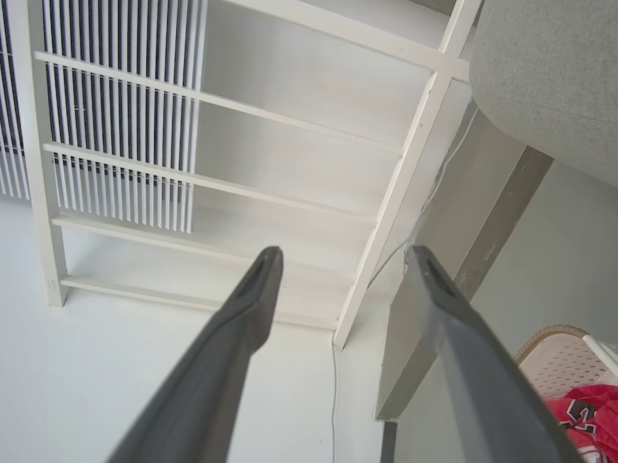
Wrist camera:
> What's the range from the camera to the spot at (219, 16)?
It's roughly 32.4 inches from the lens.
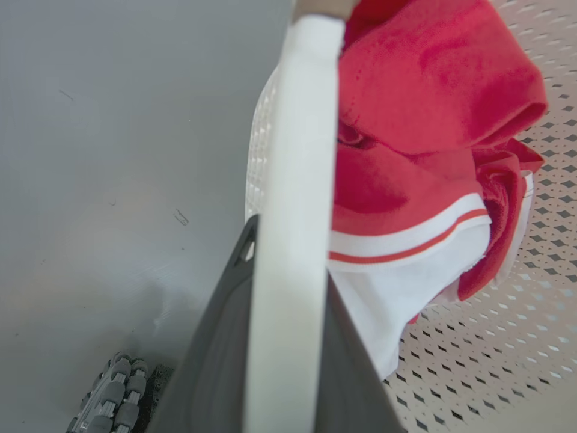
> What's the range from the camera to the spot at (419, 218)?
It's roughly 4.4 inches from the lens.
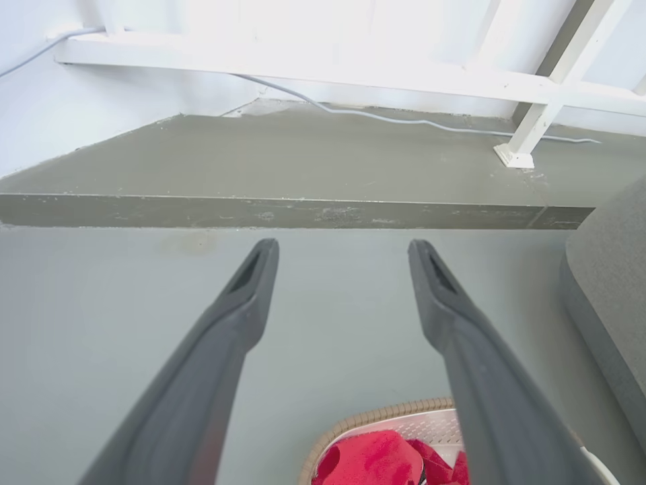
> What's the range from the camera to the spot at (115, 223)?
It's roughly 22.4 inches from the lens.
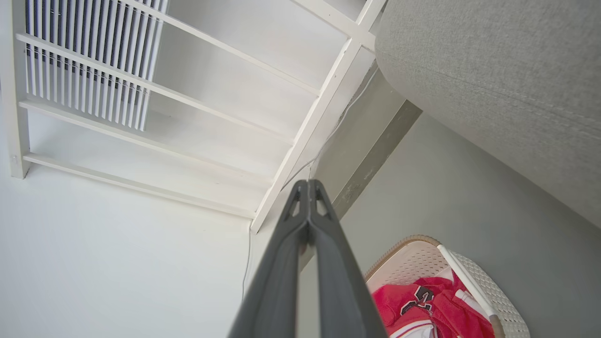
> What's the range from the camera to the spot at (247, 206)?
It's roughly 40.5 inches from the lens.
